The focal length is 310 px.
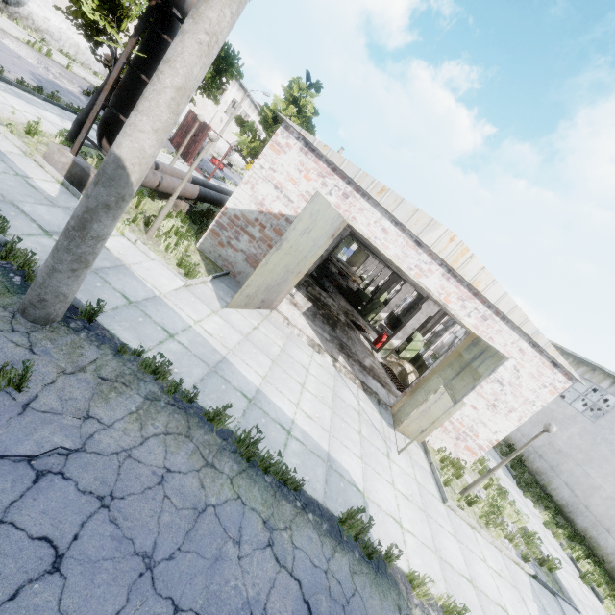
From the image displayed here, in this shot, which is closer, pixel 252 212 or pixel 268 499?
pixel 268 499

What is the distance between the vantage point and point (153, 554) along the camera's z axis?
3.10m

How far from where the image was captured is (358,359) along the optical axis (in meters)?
13.2

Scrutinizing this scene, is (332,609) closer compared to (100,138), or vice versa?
(332,609)

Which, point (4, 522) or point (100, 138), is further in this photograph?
point (100, 138)

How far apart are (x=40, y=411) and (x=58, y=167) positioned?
24.2ft

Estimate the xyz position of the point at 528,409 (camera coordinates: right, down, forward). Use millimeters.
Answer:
(7547, 3502, 10523)

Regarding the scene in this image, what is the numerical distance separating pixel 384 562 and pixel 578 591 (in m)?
10.1

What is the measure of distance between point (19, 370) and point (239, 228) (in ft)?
25.8

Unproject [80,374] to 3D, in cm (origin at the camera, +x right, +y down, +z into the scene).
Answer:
(-296, 87, 401)

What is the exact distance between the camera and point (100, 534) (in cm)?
295

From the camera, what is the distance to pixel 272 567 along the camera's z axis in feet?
12.5

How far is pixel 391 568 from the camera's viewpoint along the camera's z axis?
17.0 ft

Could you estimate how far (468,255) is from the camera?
946 centimetres

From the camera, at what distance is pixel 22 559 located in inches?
98.1

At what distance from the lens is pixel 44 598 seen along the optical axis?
7.93ft

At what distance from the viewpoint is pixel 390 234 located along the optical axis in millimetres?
9852

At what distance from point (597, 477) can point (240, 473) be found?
70.2 ft

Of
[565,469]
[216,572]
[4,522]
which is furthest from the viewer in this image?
[565,469]

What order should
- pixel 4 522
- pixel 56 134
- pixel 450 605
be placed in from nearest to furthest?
pixel 4 522, pixel 450 605, pixel 56 134

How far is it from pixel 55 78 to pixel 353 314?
2085 centimetres

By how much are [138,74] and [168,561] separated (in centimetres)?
964

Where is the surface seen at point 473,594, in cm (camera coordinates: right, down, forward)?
(331, 572, 613)
